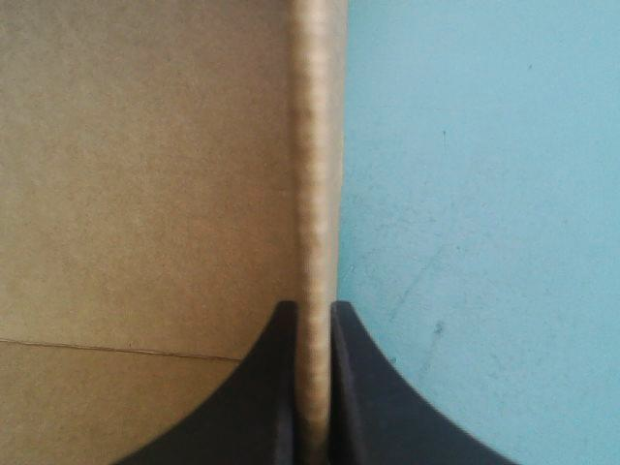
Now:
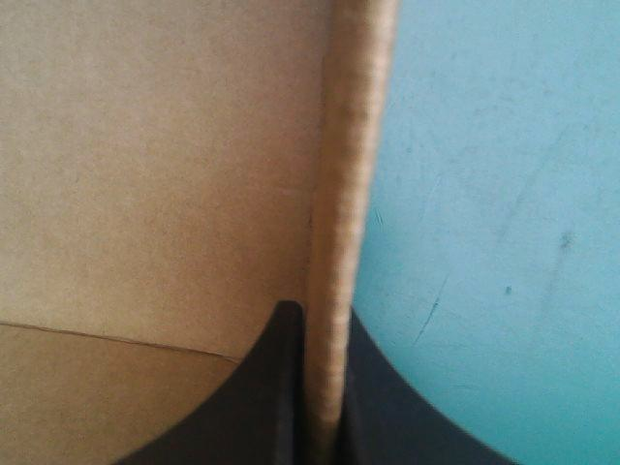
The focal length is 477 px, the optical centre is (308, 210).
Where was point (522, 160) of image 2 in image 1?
[413, 266]
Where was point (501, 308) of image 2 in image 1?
hidden
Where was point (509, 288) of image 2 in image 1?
[396, 357]
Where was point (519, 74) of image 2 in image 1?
[415, 209]
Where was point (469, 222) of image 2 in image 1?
[372, 303]
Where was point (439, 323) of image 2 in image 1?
hidden
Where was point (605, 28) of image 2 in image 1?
[474, 189]
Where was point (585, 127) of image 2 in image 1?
[457, 250]
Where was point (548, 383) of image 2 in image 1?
hidden
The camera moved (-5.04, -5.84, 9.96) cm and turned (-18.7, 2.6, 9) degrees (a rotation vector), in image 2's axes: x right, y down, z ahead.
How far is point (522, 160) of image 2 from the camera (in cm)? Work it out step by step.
Same point in image 1: (413, 266)
Lens distortion: small
With the camera's turn undone = (413, 266) rotated by (18.7, -2.6, -9) degrees = (387, 94)
Parallax in x = 387 - 522 = -135 px
Pixels from centre = 387 - 308 = 79 px
Depth = (focal length * move right - pixels from centre * move ahead) / parallax = (477 * (-5.04) - 79 * 9.96) / (-135) = (-2404.08 - 786.84) / (-135) = -3190.92 / (-135) = 23.6 cm
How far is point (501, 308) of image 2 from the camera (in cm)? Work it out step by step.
Same point in image 1: hidden, so can't triangulate
Estimated depth: about 24.4 cm
